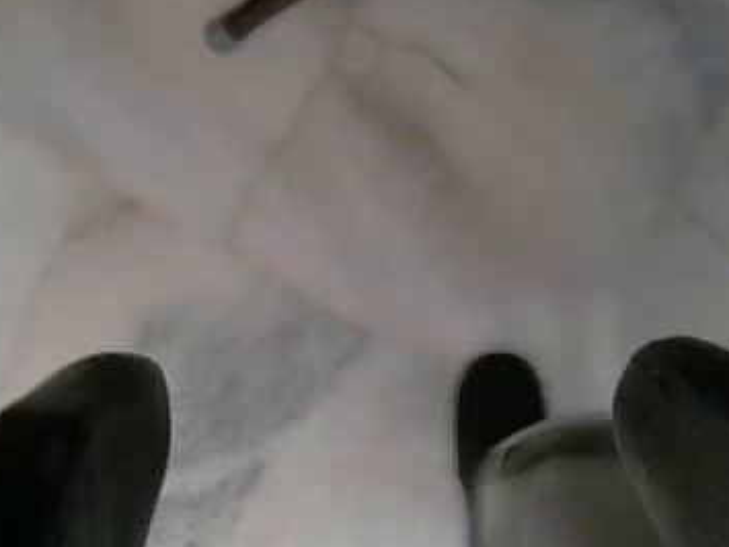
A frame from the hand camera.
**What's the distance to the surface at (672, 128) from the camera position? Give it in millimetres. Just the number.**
650

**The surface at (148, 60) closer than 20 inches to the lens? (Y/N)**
N

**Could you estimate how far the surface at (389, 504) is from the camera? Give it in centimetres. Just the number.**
63.9

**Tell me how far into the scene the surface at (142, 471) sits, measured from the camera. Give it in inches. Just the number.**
3.5

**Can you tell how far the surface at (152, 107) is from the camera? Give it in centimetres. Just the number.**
66.1

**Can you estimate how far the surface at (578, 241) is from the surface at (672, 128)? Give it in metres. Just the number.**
0.112

